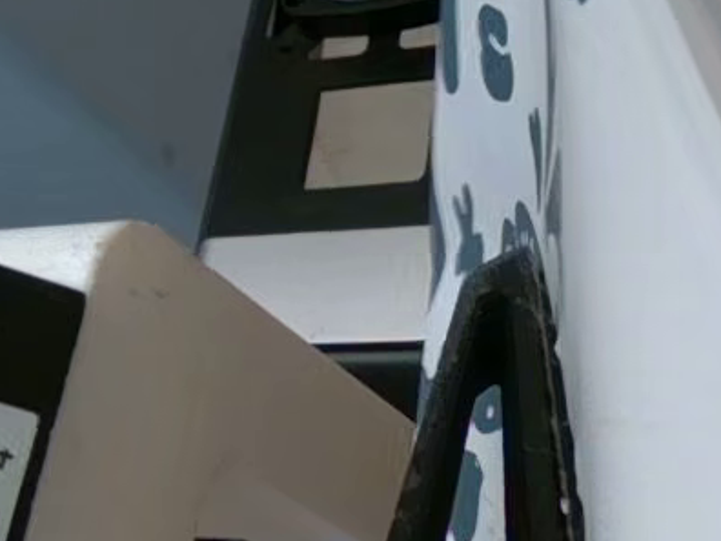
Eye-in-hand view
**Check which of point column 2, row 106 and point column 392, row 354 is farther from the camera.**
point column 2, row 106

**Less than 50 cm from the camera: is that where point column 337, row 398 is? (yes/no)**
yes

**Range to point column 217, row 345? No need to be exact.**
27 cm

**Estimate how far from the lens point column 60, row 181 is. No need to be exact.**
118 cm

**From this vantage point, how far off is point column 365, row 157? No need to be exact.**
53 cm

**What's the 3D distance point column 2, row 106 to point column 365, row 157? No need to be exact.**
64 cm

**Give me the depth of point column 308, row 219. No need to be exact.**
52 cm

